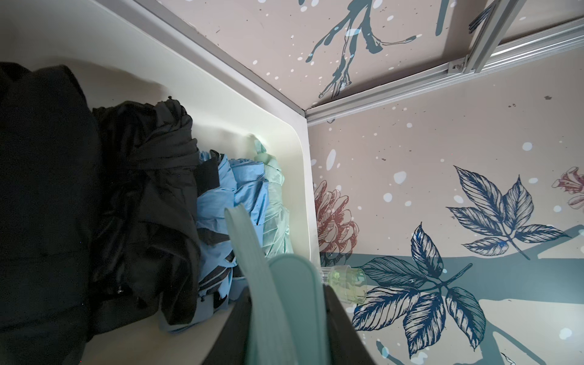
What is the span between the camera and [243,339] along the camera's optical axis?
0.066 metres

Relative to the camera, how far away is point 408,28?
42.2 centimetres

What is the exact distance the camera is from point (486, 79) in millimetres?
482

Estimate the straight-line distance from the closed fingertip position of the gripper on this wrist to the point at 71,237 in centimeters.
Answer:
13.2

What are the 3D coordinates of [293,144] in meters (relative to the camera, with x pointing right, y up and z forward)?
(0.009, 0.060, 0.392)

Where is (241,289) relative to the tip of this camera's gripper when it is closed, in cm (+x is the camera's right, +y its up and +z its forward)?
(-6.0, -8.2, 16.6)

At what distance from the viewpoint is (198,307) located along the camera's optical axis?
214mm

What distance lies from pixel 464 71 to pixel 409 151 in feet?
0.660

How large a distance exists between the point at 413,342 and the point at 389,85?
647 millimetres

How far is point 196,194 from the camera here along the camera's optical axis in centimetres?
19.9

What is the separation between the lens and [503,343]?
0.452 m

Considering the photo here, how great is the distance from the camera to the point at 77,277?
12.4cm

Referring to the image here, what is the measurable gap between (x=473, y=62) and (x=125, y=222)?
2.121 feet

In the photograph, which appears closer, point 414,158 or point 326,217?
point 414,158

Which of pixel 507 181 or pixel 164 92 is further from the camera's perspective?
pixel 507 181

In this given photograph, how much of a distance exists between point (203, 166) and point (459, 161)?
0.586m

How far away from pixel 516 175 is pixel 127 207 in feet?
2.271

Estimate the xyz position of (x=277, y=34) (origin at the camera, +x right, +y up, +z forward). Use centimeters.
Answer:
(-2.1, 25.6, 38.9)

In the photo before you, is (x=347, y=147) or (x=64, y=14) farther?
(x=347, y=147)

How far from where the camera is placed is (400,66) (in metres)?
0.553

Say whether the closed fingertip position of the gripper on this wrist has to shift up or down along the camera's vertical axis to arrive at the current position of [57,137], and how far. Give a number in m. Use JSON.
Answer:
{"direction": "up", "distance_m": 0.073}

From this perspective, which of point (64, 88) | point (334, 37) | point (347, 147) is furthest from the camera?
point (347, 147)

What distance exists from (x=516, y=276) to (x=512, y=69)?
0.431 m

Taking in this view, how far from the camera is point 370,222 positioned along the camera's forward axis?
0.603m

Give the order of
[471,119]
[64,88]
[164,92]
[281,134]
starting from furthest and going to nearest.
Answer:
[471,119]
[281,134]
[164,92]
[64,88]

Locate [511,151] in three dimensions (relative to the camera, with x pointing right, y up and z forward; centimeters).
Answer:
(49.8, 5.6, 45.6)

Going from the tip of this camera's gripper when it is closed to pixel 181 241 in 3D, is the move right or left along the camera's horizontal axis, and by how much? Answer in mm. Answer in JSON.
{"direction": "left", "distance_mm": 80}
